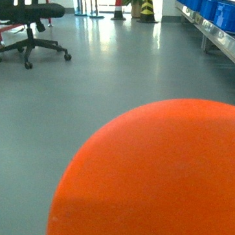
How far off is the capacitor at (200, 191) from whoever took this picture (millimeters)?

roughly 66 millimeters

In this image, is point (106, 167) over 53 millimeters away from the camera? (Y/N)

Y

From point (106, 167), how far is the capacitor at (200, 191) (millimeters)?

roughly 27 millimeters

is point (192, 128) closer than 40 millimeters to the camera
(Y/N)

N

What's the camera's distance to point (115, 204) (millimeters)?

roughly 68 millimeters

Please compute the straight-line distance between point (217, 219) and point (204, 172). Measure in millimeters.

roughly 13 millimeters

